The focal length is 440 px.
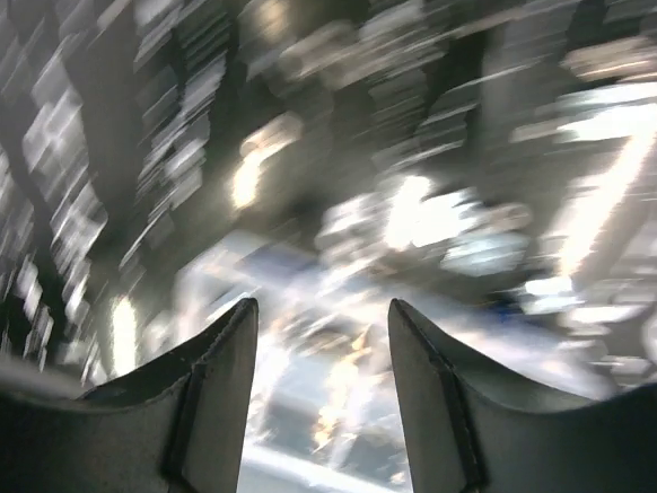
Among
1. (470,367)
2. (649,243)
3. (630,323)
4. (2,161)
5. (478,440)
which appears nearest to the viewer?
(478,440)

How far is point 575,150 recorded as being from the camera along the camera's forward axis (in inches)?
7.31

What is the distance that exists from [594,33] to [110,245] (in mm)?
257

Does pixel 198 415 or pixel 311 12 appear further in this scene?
pixel 311 12

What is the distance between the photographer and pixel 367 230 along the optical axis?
0.222 metres

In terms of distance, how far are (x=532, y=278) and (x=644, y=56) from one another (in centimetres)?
10.3

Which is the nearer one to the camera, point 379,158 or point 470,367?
point 470,367

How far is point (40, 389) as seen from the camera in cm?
33.8

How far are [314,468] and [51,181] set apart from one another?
256 mm

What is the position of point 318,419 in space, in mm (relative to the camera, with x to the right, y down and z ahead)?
(-6, 115, 292)

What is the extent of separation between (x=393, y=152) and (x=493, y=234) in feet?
0.203

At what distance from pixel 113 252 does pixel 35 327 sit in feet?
0.344

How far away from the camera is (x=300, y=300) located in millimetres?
247

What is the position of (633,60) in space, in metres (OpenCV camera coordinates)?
(0.116, -0.071, 0.167)

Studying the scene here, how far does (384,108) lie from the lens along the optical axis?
19.2 cm

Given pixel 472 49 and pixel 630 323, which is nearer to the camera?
pixel 472 49

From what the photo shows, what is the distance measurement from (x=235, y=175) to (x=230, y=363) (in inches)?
5.19

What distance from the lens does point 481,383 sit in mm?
79

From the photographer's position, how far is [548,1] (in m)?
0.163

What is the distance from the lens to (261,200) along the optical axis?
0.734 ft

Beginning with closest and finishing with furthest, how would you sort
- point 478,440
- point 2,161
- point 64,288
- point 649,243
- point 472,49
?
point 478,440 → point 472,49 → point 649,243 → point 2,161 → point 64,288

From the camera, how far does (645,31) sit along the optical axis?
162mm

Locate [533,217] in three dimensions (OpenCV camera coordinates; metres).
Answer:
(0.094, -0.013, 0.203)
